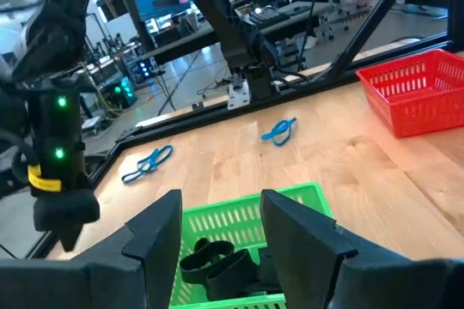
**Please say if the green basket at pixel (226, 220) is on the left or right of the tool.**
right

**How far in the gripper's pointing direction does the green basket lie beyond the fingertips, in centimetres?**
14.9 centimeters

**How far should the fingers shift up or down, in the wrist frame, to be in line with the green basket, in centimetres?**
10.2 centimeters down

